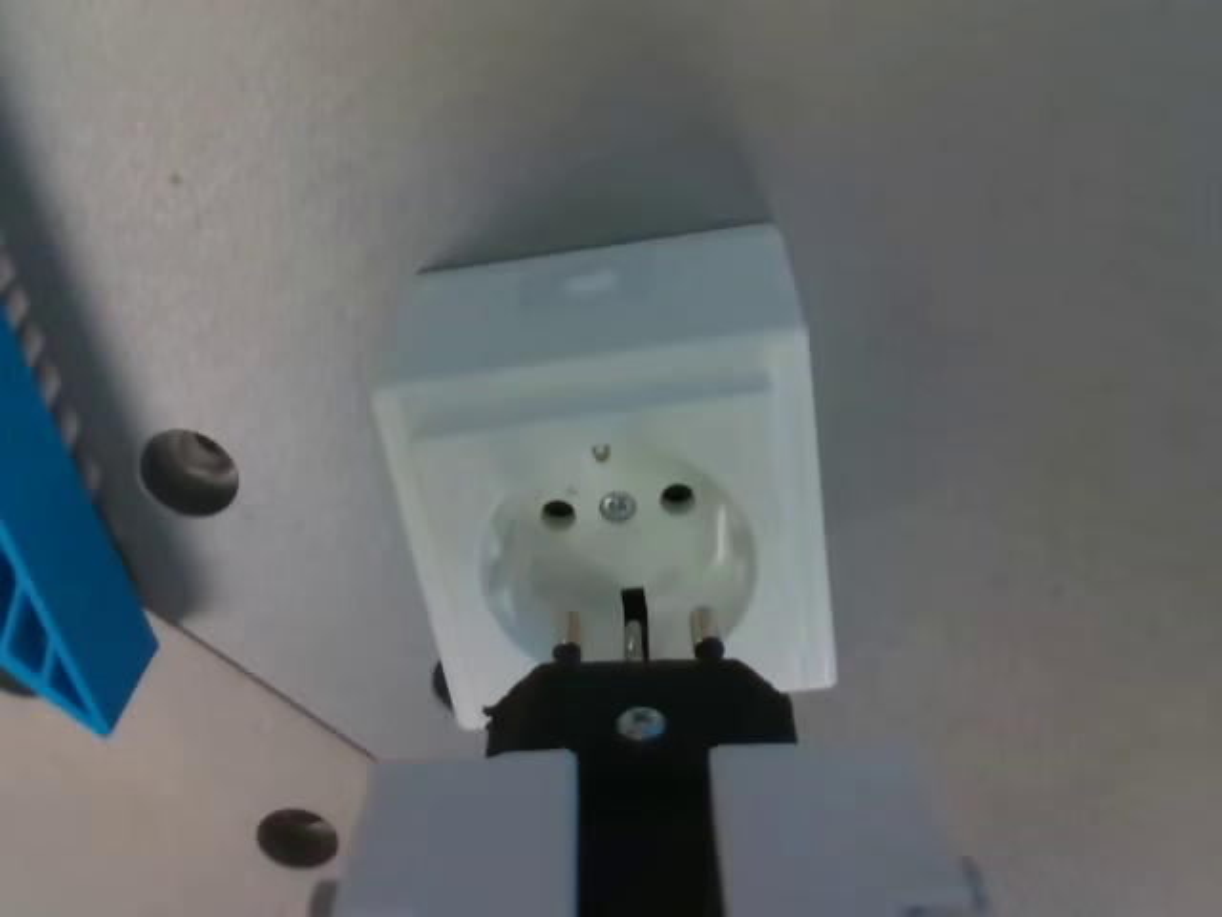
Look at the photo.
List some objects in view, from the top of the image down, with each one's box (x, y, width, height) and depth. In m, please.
1. white power socket: [374, 227, 460, 501]; 0.158 m
2. blue plastic part: [0, 296, 157, 440]; 0.202 m

